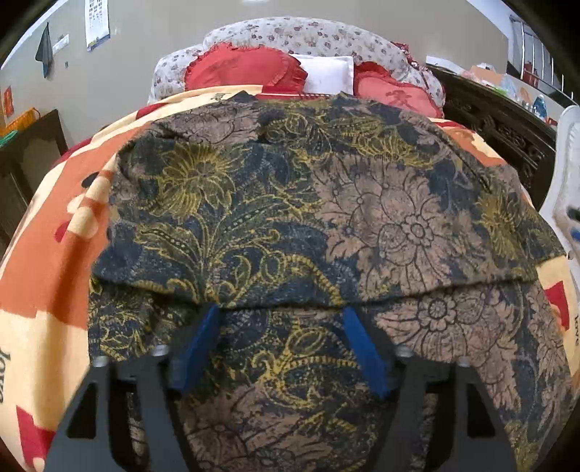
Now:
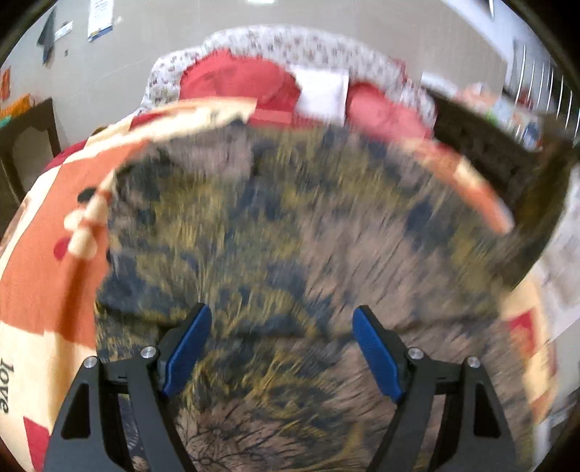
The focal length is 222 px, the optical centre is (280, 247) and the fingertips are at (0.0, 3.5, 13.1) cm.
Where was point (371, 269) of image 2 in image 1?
[397, 229]
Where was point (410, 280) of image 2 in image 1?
[441, 241]
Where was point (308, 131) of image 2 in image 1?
[316, 101]
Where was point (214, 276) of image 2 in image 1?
[219, 242]
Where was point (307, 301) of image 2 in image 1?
[327, 265]
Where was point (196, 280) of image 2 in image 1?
[199, 247]
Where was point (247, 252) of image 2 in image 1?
[257, 215]
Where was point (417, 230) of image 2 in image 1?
[441, 191]
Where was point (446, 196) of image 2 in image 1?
[467, 159]
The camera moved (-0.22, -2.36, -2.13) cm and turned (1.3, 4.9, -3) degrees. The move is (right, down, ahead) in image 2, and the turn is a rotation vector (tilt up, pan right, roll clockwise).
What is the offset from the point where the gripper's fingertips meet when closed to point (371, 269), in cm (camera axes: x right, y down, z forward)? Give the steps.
Same point in image 1: (397, 229)
Lens distortion: too large to triangulate
Estimated depth ≈ 17.2 cm
Right of the camera ≈ 7.5 cm
Down from the camera ≈ 1.8 cm
Offset = (right, down, depth) − fingertips = (7.5, 1.8, 17.2) − (0.0, 3.5, 13.1) = (7.5, -1.7, 4.1) cm
Between the fingers? no
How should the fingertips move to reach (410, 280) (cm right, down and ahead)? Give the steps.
Same point in image 1: (441, 241)
Lens distortion: too large to triangulate
Estimated depth ≈ 16.7 cm
Right of the camera ≈ 11.2 cm
Down from the camera ≈ 2.8 cm
Offset = (right, down, depth) − fingertips = (11.2, 2.8, 16.7) − (0.0, 3.5, 13.1) = (11.2, -0.7, 3.6) cm
Between the fingers? no
